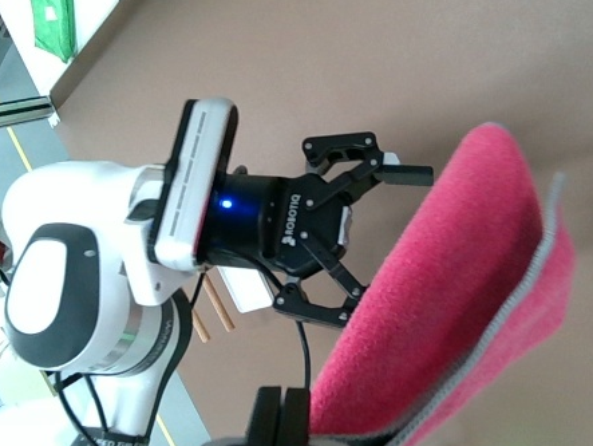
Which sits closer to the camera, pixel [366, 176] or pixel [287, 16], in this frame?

Pixel [366, 176]

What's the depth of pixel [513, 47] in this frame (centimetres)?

54.9 centimeters

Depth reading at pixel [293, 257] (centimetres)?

39.0 centimeters

